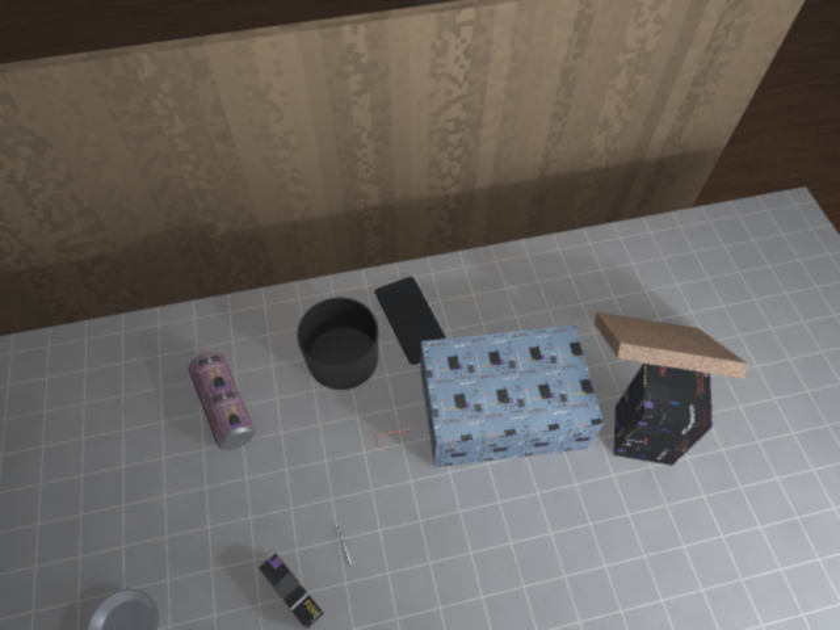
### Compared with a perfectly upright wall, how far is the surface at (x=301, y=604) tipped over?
~90 deg.

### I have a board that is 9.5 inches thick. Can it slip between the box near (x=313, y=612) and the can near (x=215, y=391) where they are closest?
No.

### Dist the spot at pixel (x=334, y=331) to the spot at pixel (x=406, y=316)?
~4.4 inches.

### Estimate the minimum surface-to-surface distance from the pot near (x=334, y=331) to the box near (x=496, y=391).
~2.4 inches.

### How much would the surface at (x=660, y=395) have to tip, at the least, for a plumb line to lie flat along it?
~90 deg.

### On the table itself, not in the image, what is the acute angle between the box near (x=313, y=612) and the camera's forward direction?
~44 deg.

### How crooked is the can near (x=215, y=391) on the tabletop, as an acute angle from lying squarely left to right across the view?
~62 deg.

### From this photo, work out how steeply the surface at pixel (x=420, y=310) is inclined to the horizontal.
~0 deg.

